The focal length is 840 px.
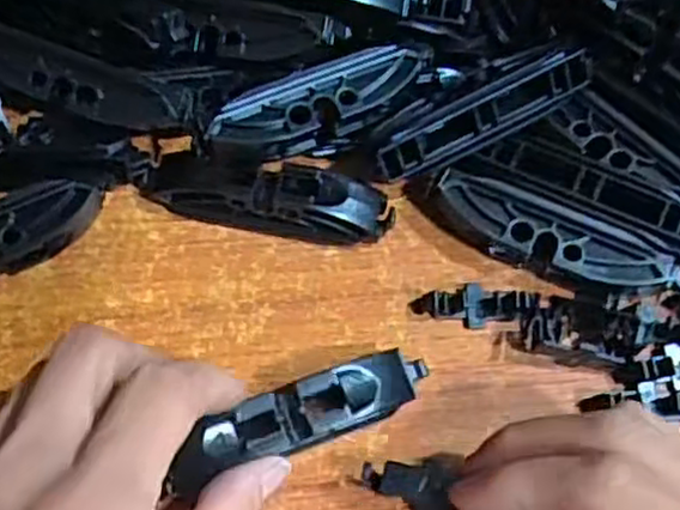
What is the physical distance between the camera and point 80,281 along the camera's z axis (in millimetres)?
258

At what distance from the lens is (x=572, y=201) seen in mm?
263

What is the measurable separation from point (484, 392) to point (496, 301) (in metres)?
0.03

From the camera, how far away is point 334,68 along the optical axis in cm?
25.6

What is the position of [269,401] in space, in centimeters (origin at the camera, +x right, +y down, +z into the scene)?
(-1.9, 4.0, 22.6)

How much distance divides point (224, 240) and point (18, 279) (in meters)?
0.07

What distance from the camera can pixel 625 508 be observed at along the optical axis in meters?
0.18

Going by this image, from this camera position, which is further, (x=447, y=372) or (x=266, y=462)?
(x=447, y=372)

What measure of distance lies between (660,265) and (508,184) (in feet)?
0.17

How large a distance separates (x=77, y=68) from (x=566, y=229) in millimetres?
158

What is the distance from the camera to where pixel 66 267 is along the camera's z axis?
26.0 cm

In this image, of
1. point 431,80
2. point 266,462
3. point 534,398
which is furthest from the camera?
point 431,80

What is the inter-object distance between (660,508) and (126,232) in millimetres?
173

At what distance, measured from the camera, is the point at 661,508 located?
0.18 metres

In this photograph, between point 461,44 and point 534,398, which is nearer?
point 534,398

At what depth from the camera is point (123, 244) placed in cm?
26.5

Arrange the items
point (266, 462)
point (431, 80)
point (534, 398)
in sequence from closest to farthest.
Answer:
point (266, 462)
point (534, 398)
point (431, 80)

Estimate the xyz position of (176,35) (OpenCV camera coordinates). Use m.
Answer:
(-0.048, -0.064, 0.242)

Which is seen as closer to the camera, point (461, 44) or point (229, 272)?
point (229, 272)

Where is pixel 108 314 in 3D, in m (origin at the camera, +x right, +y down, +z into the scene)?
(-0.071, 0.018, 0.254)

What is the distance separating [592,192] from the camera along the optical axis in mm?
264

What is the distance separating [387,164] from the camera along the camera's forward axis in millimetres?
262

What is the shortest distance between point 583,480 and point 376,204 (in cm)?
11.1
